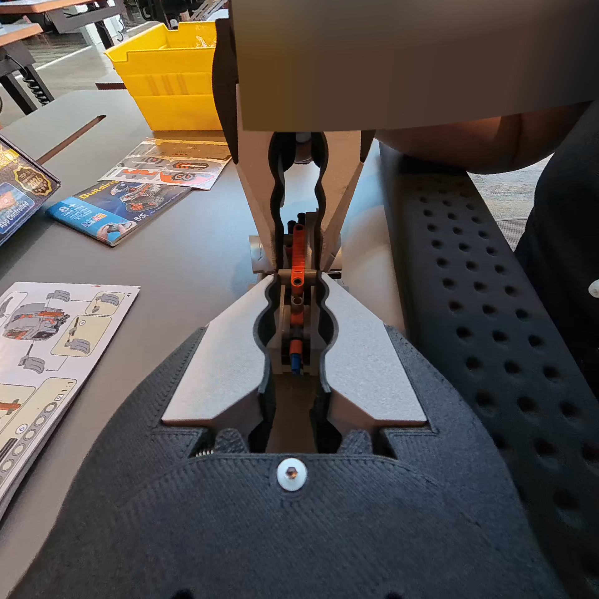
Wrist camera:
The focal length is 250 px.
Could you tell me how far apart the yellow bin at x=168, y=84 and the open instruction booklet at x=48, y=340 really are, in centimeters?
39.5 centimetres

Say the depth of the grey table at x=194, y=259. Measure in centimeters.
25.3 centimetres

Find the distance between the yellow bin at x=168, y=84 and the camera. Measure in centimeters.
37.6 centimetres

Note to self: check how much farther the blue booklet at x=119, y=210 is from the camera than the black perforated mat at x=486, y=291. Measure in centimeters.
10.7 centimetres

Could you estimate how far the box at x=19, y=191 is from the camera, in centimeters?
26.3 centimetres

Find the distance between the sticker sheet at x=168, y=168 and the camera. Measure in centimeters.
35.8 centimetres

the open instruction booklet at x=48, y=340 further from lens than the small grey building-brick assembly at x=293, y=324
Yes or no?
yes

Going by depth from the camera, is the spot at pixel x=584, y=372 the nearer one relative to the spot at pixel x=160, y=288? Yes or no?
yes

